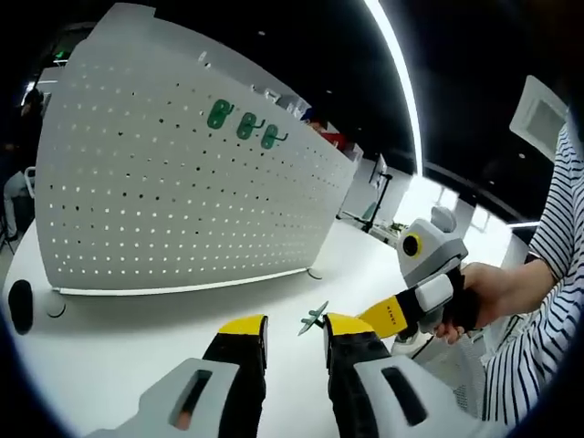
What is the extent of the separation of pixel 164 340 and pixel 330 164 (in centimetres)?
50.4

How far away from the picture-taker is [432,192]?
426.5 centimetres

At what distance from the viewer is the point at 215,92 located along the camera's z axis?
20.7 cm

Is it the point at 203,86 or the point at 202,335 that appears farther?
the point at 202,335

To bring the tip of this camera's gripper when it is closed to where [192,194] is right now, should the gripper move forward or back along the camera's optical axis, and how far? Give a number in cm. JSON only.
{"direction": "forward", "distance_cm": 13.5}

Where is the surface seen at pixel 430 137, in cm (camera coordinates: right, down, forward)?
(256.5, -163.7, 268.5)

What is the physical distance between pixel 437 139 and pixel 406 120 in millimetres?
697

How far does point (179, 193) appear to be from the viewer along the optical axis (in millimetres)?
243

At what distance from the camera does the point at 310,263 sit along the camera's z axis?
628mm

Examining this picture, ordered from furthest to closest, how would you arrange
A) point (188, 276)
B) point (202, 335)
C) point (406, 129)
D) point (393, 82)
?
point (406, 129) → point (393, 82) → point (188, 276) → point (202, 335)

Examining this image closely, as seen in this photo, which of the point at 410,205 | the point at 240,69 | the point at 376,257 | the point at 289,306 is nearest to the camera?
the point at 289,306

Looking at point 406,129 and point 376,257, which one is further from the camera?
point 406,129

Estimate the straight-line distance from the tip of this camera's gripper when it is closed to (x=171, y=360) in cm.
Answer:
21.8

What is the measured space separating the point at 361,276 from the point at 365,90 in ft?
10.112

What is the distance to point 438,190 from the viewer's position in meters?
4.181

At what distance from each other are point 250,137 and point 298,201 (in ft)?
0.652

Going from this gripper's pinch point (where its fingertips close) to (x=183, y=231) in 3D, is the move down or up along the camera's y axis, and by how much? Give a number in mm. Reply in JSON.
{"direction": "up", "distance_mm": 40}

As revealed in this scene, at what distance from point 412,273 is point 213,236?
31.0 cm

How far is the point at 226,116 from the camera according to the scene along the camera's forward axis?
0.780 ft

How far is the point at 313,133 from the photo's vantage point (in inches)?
14.76

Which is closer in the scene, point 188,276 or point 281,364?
point 281,364

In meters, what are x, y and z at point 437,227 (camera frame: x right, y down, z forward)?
(0.157, 0.003, 0.168)

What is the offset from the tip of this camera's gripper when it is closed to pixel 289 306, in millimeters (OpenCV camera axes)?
(-7, 136, 291)

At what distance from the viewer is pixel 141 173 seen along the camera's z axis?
0.620 ft

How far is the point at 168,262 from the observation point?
0.890ft

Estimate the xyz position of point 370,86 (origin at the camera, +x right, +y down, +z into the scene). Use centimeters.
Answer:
(120.0, -217.3, 228.9)

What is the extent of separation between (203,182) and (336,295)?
0.466 m
